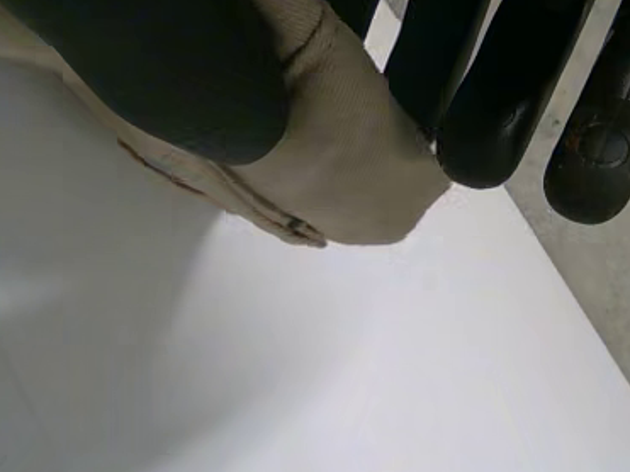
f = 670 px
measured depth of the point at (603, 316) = 61.1 cm
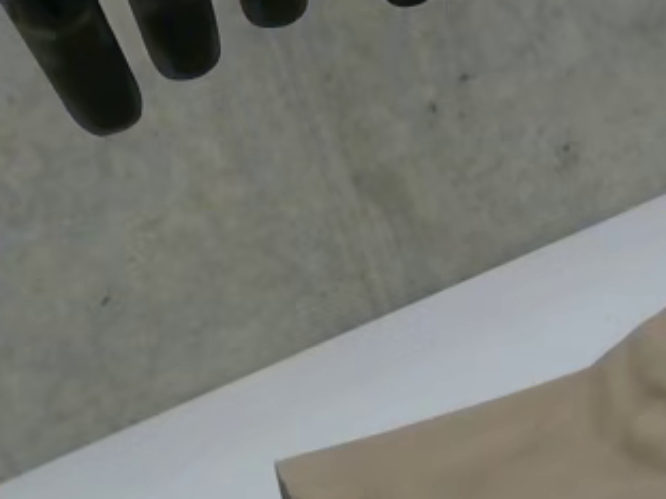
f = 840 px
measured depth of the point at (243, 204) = 69.9 cm
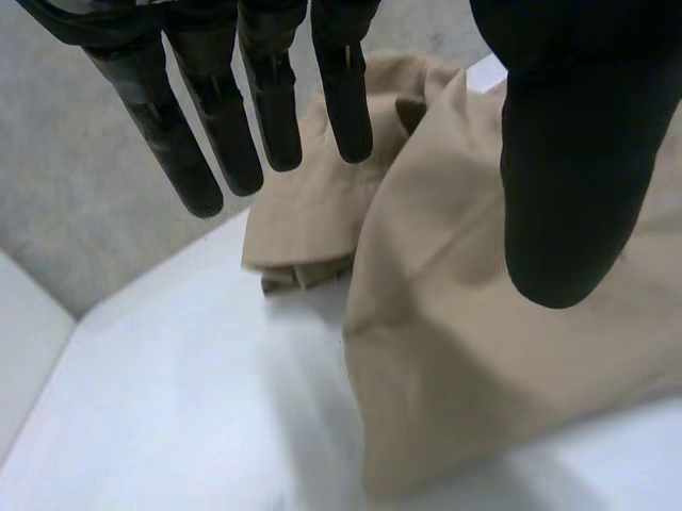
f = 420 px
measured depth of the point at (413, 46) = 73.1 cm
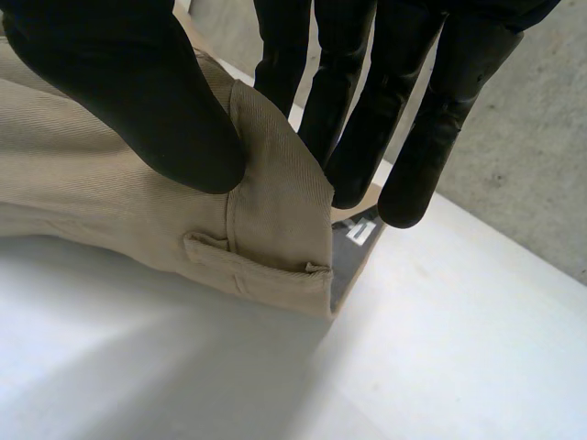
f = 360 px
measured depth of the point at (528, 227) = 60.2 cm
